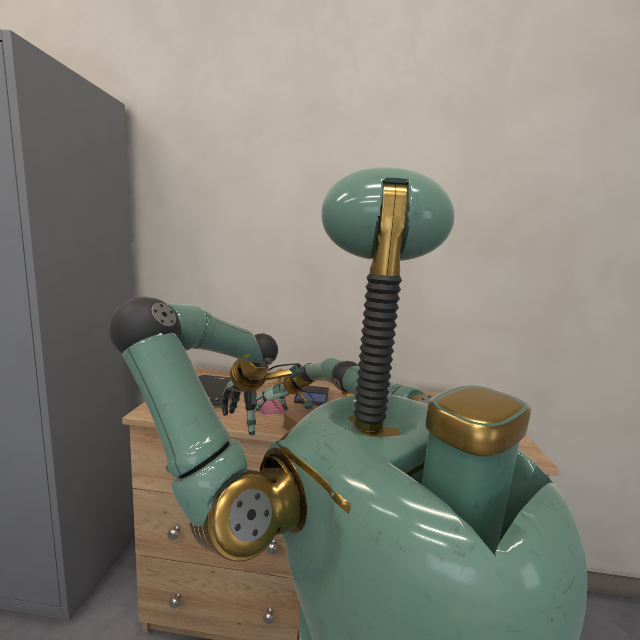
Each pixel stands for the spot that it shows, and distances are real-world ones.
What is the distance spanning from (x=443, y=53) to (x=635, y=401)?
1426mm

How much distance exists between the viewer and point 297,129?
1.198 meters

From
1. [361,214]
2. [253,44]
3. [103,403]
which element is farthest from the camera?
[103,403]

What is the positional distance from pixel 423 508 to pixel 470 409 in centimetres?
9.8

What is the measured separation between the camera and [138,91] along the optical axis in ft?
4.020

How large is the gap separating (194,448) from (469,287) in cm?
115.8

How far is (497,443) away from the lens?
295 mm

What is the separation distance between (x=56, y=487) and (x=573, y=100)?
208.0 cm

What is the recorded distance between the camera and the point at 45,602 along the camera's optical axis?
116.5cm

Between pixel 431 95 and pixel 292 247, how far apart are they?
696mm

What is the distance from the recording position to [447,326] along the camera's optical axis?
1.281m

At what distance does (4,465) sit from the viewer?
1.069m

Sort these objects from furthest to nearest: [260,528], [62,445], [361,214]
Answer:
1. [62,445]
2. [361,214]
3. [260,528]

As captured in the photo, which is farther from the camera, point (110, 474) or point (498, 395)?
point (110, 474)

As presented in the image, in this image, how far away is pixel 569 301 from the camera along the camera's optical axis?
1.221 m

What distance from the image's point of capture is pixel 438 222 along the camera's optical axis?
0.395 metres

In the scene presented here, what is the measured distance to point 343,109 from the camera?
3.843 ft

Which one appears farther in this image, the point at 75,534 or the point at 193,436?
the point at 75,534

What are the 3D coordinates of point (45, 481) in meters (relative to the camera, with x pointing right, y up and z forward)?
(-0.868, -0.510, 1.065)

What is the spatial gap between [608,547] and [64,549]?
2068 millimetres

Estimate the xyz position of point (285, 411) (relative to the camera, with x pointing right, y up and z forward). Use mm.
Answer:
(-110, -291, 1071)

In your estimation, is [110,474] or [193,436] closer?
[193,436]

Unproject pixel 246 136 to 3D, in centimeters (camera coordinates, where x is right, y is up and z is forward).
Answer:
(-26.6, 66.4, 121.9)
